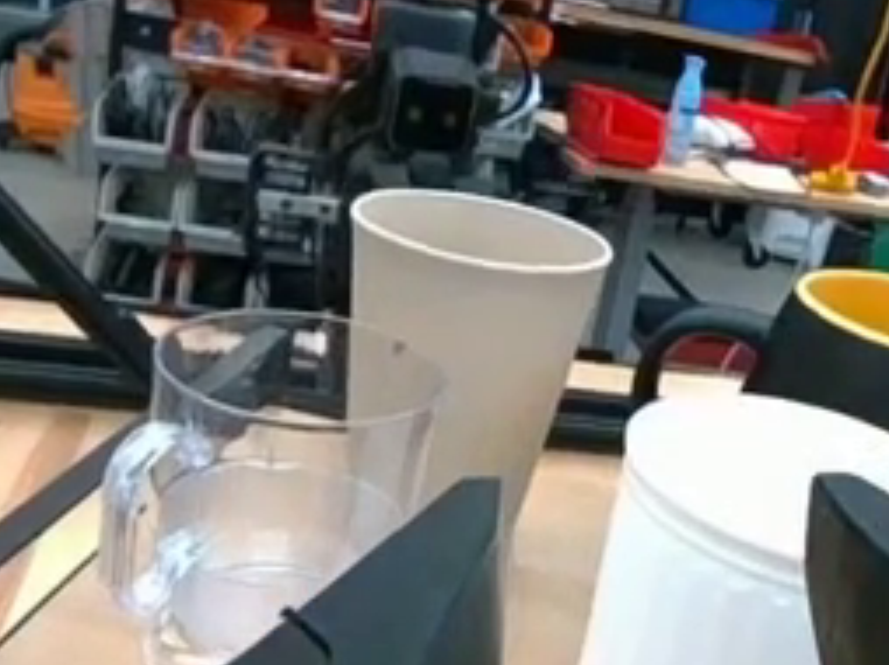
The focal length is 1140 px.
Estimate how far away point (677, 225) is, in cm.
475.6
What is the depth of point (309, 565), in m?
0.266
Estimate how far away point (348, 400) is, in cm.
31.3
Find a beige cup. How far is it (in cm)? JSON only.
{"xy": [481, 271], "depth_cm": 31.4}
